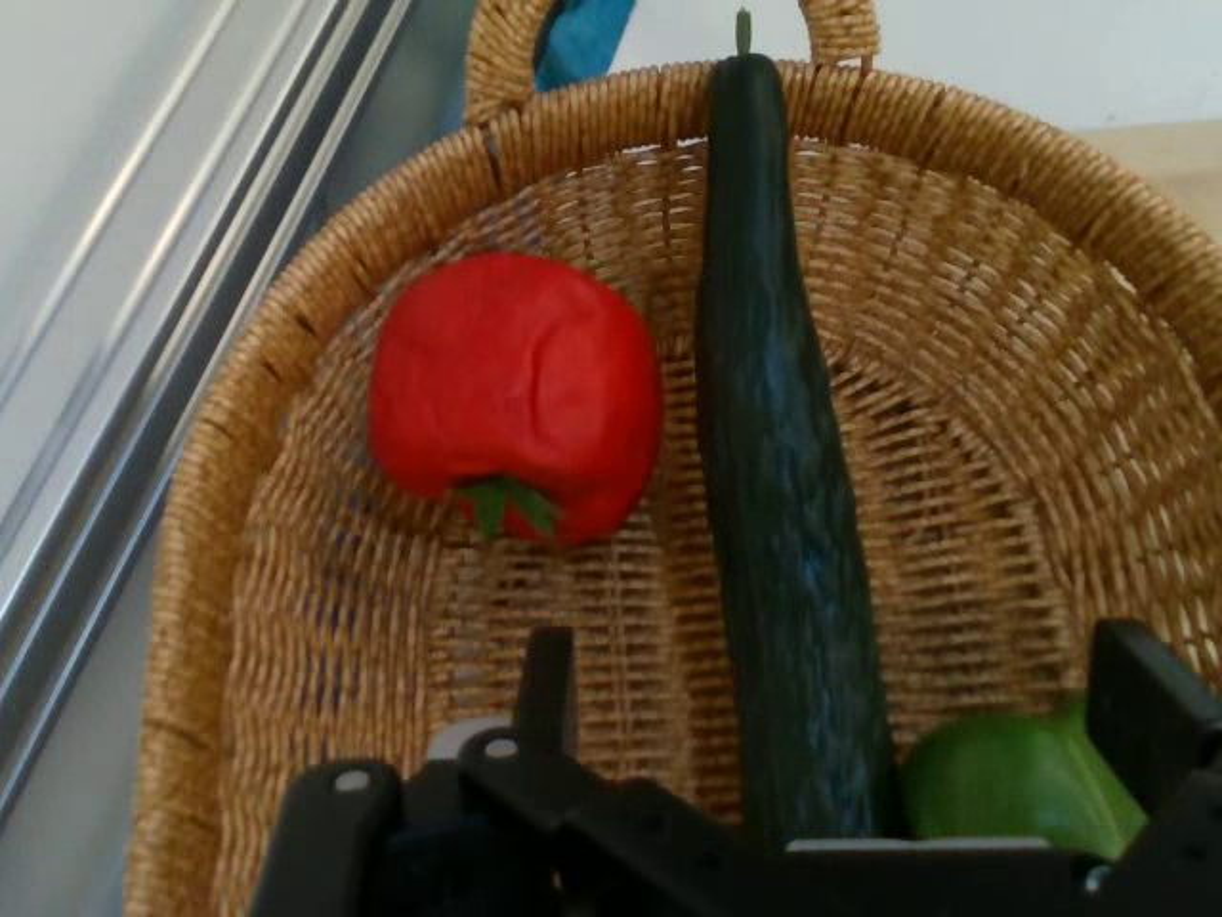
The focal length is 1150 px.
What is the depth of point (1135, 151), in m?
0.393
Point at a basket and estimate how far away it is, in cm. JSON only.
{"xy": [1016, 300], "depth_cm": 32.0}
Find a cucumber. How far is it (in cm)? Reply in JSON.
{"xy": [821, 778], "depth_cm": 25.1}
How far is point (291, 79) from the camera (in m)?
0.464
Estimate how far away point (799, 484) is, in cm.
26.7
